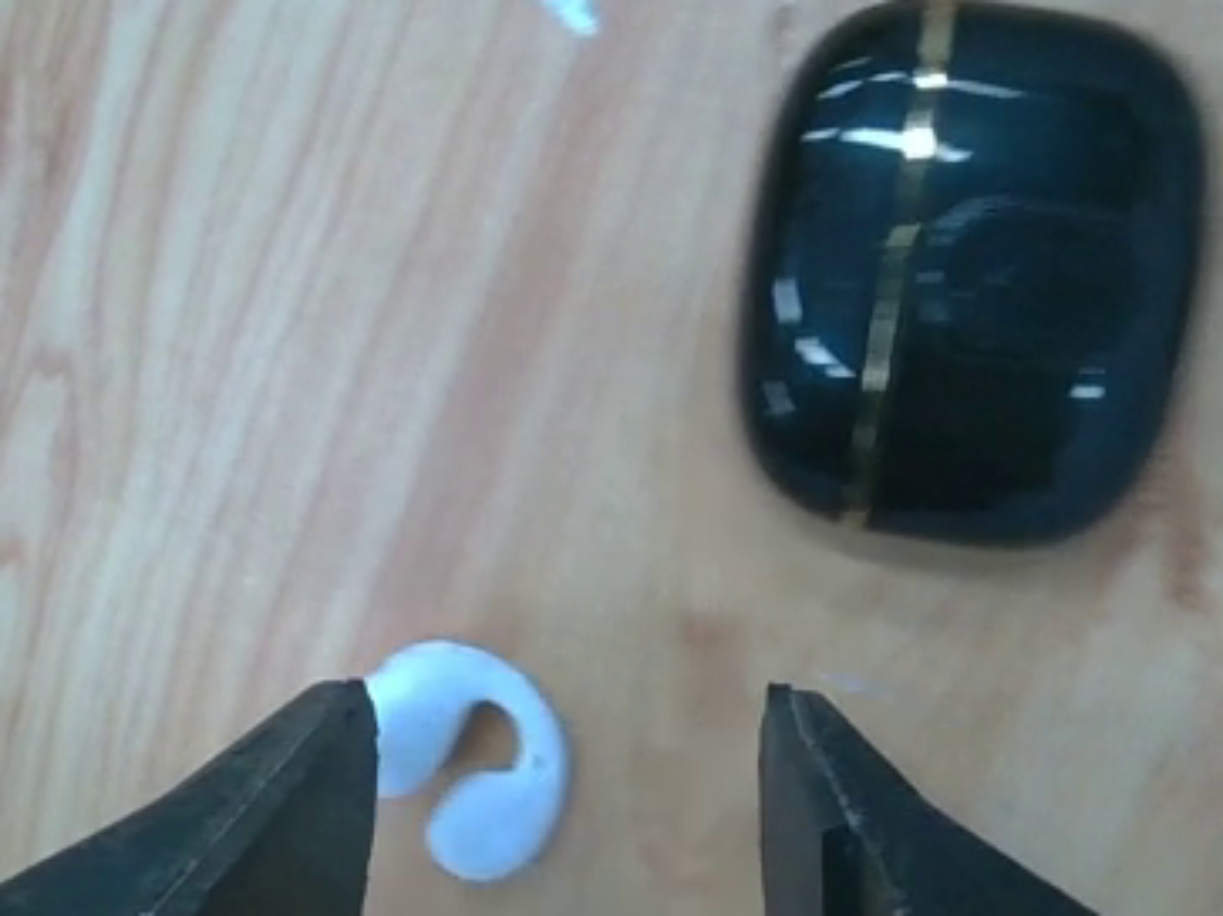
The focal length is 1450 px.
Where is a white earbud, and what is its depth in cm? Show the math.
Location: (486, 833)
Edge pixels: (388, 658), (545, 843)
Size in the image = √((545 − 388)² + (843 − 658)²) = 243 px
True size ≈ 2.9 cm
Depth = focal length × true size ÷ size in the image = 1450 × 2.9 ÷ 243 = 17.3 cm
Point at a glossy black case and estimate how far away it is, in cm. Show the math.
Location: (982, 193)
Edge pixels: (925, 534), (1019, 7)
Size in the image = √((1019 − 925)² + (534 − 7)²) = 535 px
True size ≈ 5.1 cm
Depth = focal length × true size ÷ size in the image = 1450 × 5.1 ÷ 535 = 13.8 cm
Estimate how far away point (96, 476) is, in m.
0.177
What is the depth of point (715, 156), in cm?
16.1
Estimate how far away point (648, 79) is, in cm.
16.0
